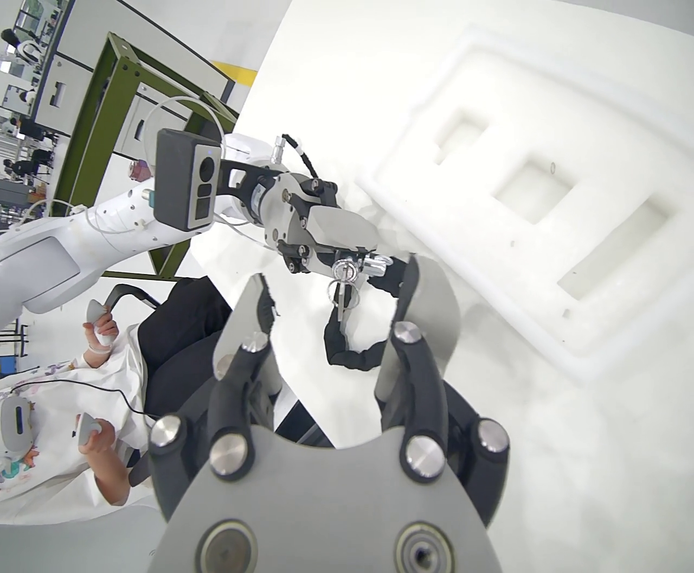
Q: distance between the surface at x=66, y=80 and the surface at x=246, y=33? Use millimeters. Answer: 1029
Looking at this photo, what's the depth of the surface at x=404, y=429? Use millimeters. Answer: 63
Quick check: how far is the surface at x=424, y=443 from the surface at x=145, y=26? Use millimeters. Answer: 1893
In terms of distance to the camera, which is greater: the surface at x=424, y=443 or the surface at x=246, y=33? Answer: surface at x=246, y=33
